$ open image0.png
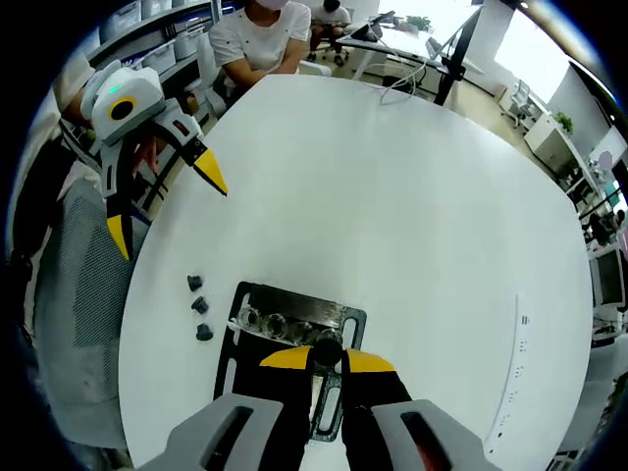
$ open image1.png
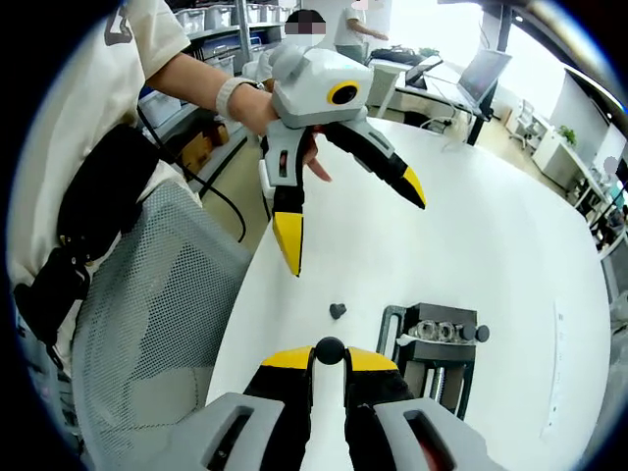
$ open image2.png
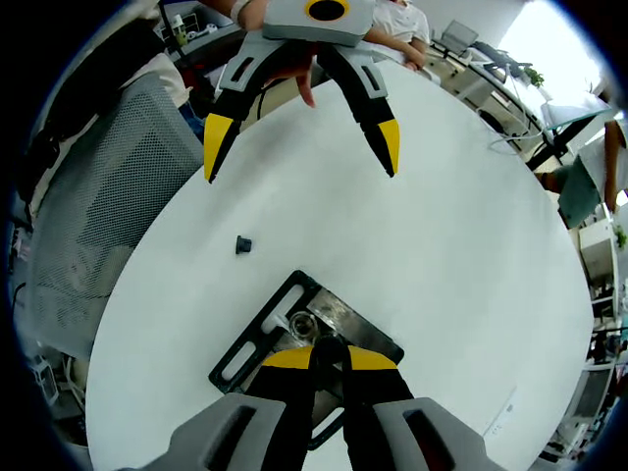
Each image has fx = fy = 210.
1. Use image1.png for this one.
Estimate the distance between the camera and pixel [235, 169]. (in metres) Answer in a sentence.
Pixel [235, 169] is at a depth of 1.53 meters.
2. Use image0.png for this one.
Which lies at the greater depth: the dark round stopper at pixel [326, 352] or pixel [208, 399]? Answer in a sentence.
Depth comparison of the dark round stopper at pixel [326, 352] and pixel [208, 399]: the farther is pixel [208, 399].
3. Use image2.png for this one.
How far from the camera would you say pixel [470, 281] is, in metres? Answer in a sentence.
The camera depth at pixel [470, 281] is 0.20 meters.
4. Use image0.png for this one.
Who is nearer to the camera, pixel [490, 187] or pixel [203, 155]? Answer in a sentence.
For pixel [490, 187] versus pixel [203, 155], closer to the camera is pixel [203, 155].
